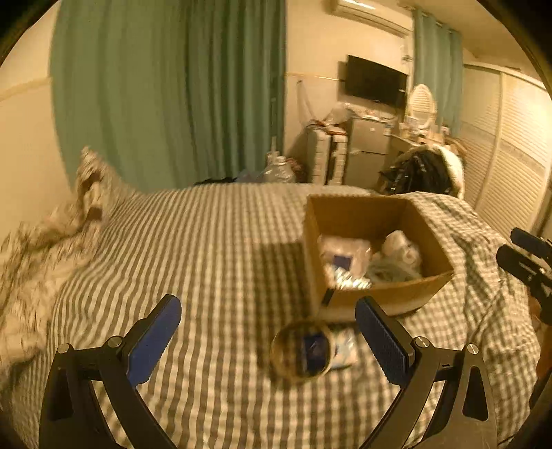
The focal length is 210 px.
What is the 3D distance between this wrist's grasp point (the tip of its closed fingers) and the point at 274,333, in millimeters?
181

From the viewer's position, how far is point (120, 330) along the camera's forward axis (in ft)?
0.81

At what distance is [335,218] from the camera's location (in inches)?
14.35

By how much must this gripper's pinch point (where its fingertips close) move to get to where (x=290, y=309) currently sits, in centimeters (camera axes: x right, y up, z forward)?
(3.3, -7.6, 17.5)

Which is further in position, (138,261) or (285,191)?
(285,191)

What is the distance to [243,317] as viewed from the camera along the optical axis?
295mm

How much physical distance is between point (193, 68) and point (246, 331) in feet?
6.92

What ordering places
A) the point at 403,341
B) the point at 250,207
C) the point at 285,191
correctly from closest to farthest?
the point at 403,341 < the point at 250,207 < the point at 285,191

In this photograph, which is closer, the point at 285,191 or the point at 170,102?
the point at 285,191

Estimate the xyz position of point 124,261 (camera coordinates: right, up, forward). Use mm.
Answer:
(-288, -49, 351)

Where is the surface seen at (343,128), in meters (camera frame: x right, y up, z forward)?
(0.642, 0.927, 1.579)

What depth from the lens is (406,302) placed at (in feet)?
0.79

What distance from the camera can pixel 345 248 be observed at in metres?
0.34

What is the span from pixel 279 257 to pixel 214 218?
17.8 cm

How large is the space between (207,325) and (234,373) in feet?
0.27

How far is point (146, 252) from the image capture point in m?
0.38

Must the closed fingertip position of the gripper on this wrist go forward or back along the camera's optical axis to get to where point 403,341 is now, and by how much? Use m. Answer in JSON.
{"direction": "back", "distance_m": 0.069}

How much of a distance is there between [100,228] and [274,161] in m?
1.32

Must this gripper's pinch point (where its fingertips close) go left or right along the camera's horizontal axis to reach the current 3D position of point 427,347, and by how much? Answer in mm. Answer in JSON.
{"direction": "right", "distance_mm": 61}

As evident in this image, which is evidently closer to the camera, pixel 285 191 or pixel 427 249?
pixel 427 249

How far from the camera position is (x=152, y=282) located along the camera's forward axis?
1.072ft

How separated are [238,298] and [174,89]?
173.6 centimetres

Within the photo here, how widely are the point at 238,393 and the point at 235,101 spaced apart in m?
2.09

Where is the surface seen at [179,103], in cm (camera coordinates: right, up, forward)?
(-74.9, 111.2, 141.4)

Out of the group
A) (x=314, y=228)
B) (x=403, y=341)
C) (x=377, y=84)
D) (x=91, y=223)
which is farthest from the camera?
(x=377, y=84)

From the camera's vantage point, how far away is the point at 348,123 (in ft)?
4.98

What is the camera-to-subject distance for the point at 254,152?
201.4 centimetres
